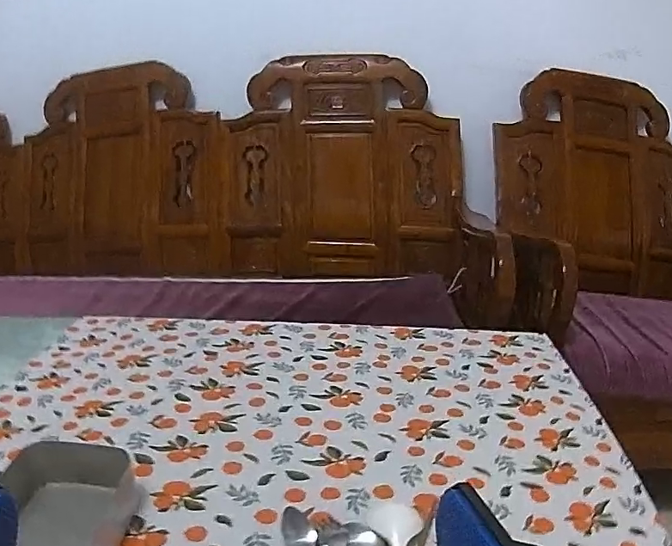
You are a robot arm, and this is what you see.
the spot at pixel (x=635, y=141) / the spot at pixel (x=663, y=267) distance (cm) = 38.9
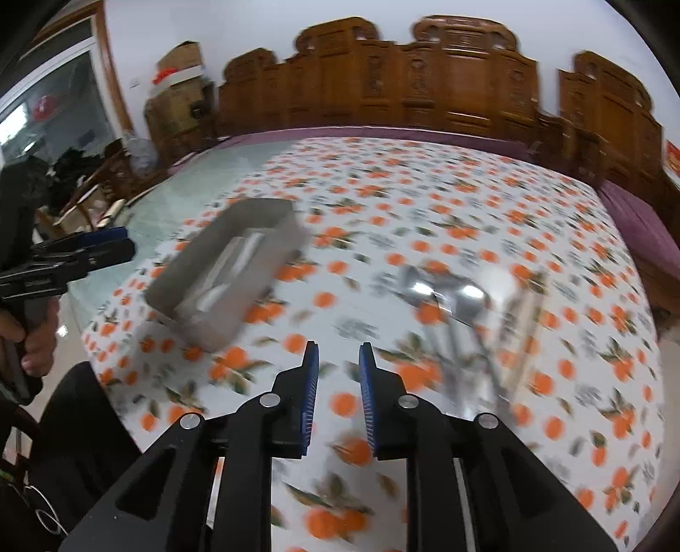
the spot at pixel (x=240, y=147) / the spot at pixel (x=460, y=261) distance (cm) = 90.1
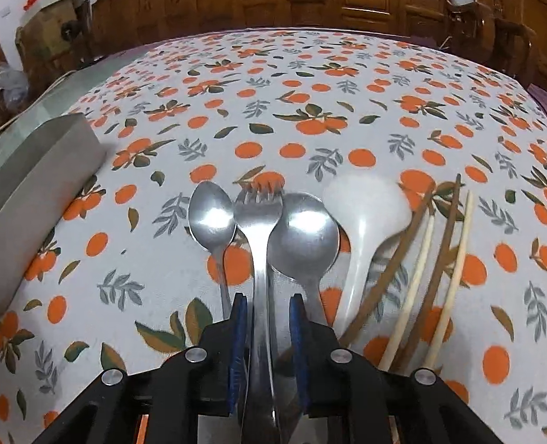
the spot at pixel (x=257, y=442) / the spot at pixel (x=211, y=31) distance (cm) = 148.0
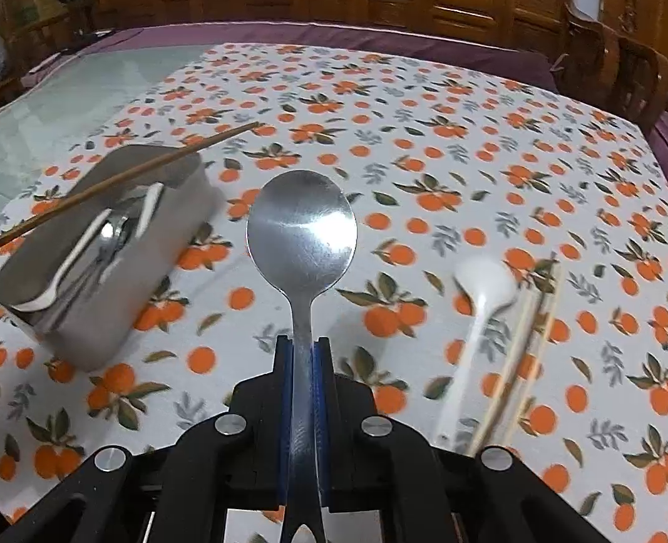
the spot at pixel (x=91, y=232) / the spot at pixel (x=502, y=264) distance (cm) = 37.1
